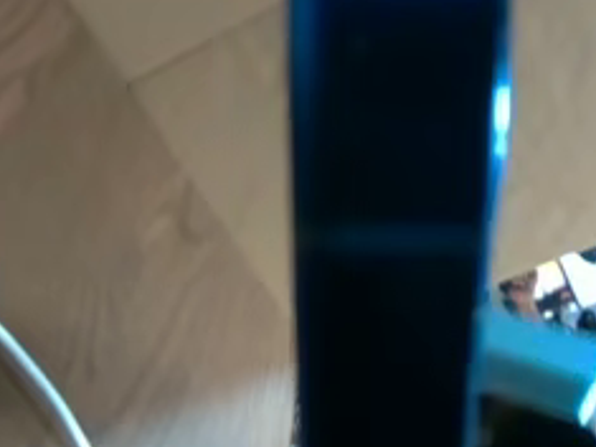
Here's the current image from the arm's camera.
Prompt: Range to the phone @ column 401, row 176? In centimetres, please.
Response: 4.8 cm.

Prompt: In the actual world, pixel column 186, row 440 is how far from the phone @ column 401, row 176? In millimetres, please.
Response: 725 mm.

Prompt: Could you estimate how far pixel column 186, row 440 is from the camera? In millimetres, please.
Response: 738 mm.

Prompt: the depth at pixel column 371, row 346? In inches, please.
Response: 2.1 in.

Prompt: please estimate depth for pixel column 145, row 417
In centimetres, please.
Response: 69.8 cm.

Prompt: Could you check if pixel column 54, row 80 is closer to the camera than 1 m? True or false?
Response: True.

